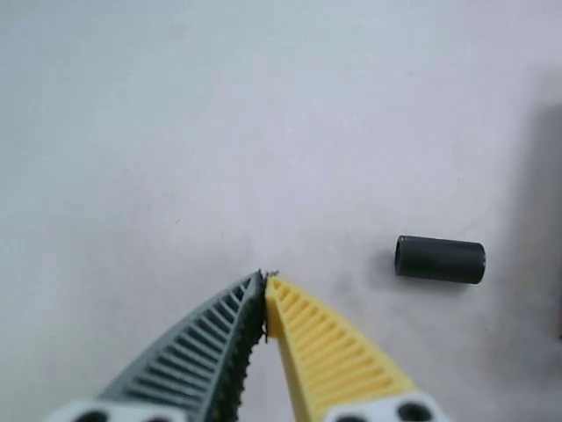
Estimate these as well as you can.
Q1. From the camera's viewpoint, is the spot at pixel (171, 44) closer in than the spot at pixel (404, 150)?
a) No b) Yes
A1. a) No

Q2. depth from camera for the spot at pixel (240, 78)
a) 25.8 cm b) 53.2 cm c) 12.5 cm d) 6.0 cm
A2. a) 25.8 cm

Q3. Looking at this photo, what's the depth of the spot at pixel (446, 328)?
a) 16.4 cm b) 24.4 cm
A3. a) 16.4 cm

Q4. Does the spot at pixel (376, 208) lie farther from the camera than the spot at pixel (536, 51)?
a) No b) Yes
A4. a) No

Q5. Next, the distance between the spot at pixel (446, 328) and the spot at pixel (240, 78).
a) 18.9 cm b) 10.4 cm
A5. a) 18.9 cm

